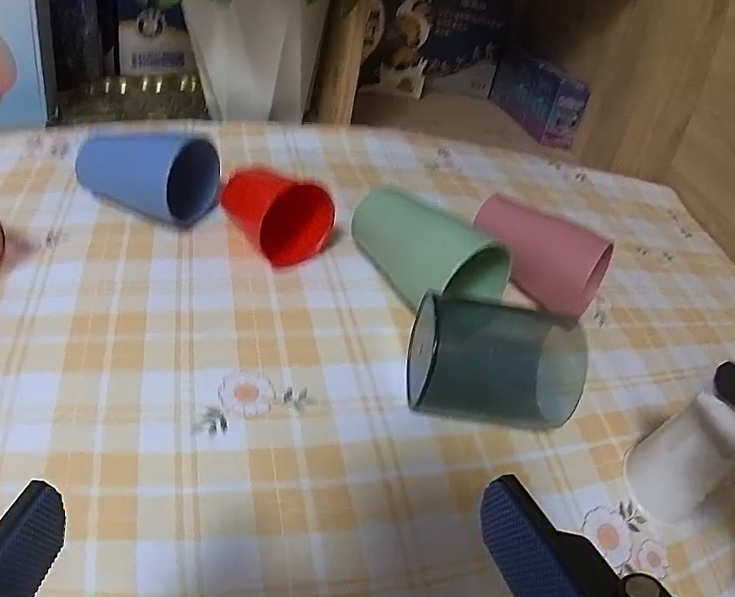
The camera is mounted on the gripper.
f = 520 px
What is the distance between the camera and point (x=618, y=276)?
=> It's 47.0 cm away.
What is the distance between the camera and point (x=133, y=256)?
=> It's 34.2 cm away.
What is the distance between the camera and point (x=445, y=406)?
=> It's 27.6 cm away.
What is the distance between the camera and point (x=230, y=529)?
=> It's 21.7 cm away.
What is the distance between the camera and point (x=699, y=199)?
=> It's 66.4 cm away.
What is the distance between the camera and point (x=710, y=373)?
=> It's 39.5 cm away.
